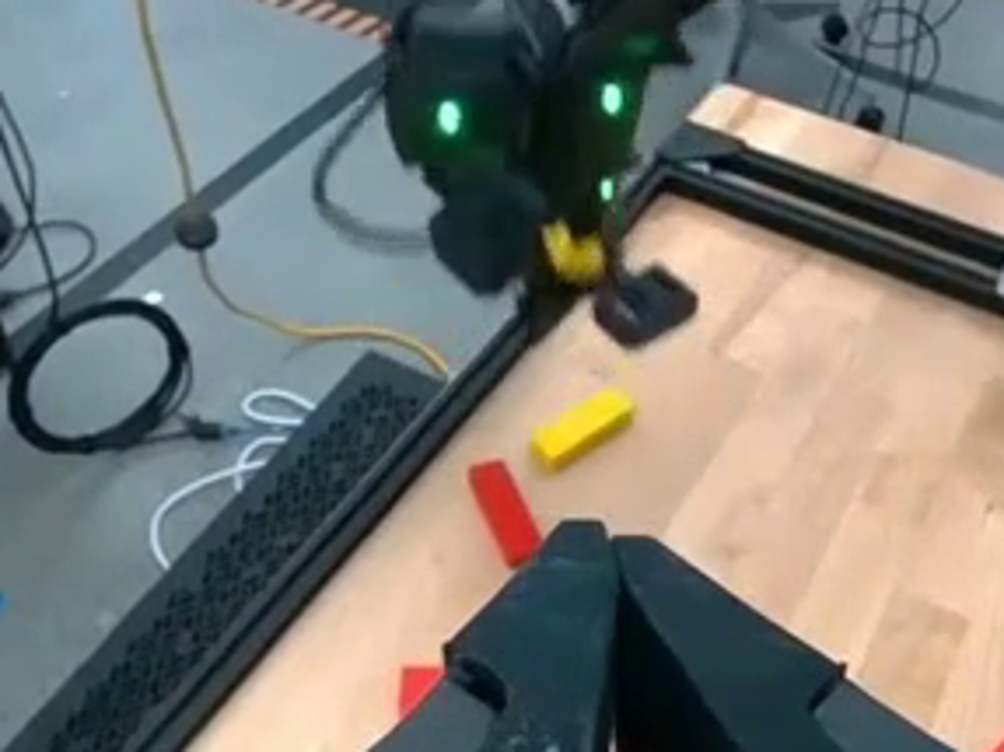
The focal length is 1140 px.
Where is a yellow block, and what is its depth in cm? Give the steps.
Location: (599, 414)
Edge pixels: (535, 458), (629, 396)
Span in pixels = √((629 − 535)² + (458 − 396)²) = 113 px
Actual span ≈ 8.1 cm
Depth = focal length × actual span / span in pixels = 1140 × 8.1 / 113 = 81.7 cm
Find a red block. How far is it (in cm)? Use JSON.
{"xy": [498, 501], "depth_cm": 73.6}
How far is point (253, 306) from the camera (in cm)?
213.3
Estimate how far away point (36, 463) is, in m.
1.849
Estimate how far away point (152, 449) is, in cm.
187.9
